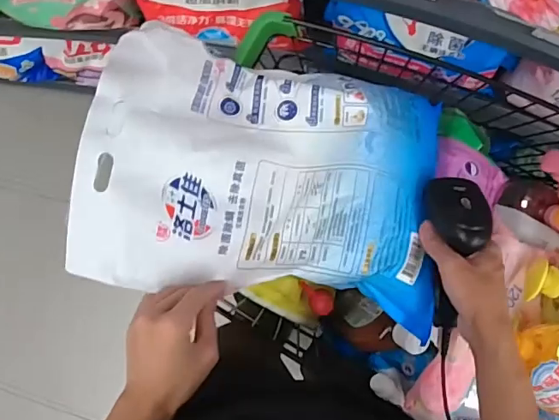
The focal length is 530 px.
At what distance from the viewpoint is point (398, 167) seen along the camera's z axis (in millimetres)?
540

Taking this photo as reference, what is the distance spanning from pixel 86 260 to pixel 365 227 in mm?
280

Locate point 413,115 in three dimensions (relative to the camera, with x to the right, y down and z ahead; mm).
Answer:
(153, -114, 600)

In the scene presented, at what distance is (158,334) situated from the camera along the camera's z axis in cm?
42.6

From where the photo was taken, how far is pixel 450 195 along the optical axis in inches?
20.11

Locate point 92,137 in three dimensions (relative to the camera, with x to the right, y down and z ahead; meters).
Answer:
(-0.187, -0.078, 0.506)

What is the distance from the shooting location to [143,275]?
0.512 meters

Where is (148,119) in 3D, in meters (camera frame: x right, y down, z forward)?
(-0.133, -0.094, 0.521)

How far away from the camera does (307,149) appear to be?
55.8 centimetres

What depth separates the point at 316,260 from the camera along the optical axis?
0.506 metres

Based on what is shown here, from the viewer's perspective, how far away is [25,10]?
0.807 metres

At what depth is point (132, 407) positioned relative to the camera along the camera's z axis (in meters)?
0.417

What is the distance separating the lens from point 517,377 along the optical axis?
0.408 meters
